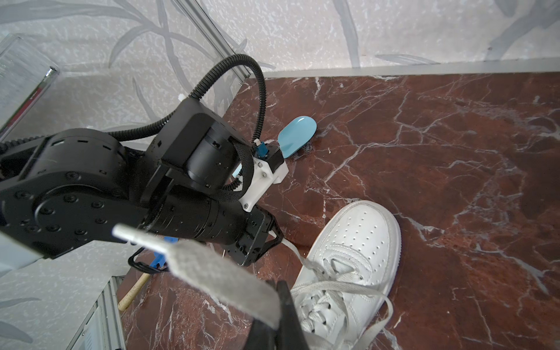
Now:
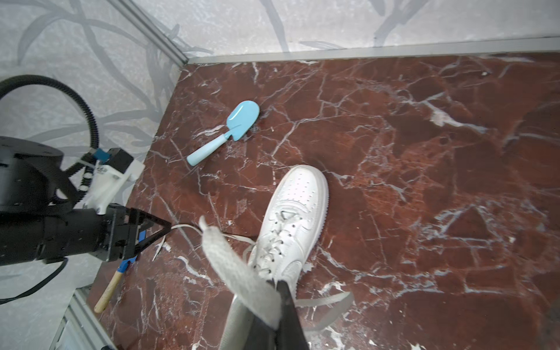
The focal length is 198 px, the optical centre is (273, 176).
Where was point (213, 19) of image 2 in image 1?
[280, 33]
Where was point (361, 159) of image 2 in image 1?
[460, 209]
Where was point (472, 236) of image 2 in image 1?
out of view
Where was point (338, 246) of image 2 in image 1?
[410, 331]
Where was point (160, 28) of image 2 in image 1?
[230, 43]
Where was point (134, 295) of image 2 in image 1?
[155, 302]
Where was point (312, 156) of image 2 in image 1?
[380, 191]
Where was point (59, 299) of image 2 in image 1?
[96, 283]
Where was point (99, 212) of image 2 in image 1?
moved
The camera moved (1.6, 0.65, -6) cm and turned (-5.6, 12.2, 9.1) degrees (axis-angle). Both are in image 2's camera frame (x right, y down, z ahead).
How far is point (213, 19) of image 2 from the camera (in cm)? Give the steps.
In image 1: (280, 33)
Lens distortion: small, but non-square pixels can throw off triangulation
Depth by eye ≈ 47.8 cm
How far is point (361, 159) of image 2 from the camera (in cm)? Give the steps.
In image 1: (460, 209)
Lens distortion: small
With the camera's turn undone = (460, 209) rotated by (5.6, -12.2, -9.1) degrees = (393, 164)
Parallax in x = 393 − 361 = 32 px
Pixels from centre = 393 − 273 = 120 px
Depth = (focal length × move right − pixels from centre × move ahead) / parallax = (198 × 1.6 − 120 × (-6)) / 32 = (316.8 − (-720)) / 32 = 1036.8 / 32 = 32.4 cm
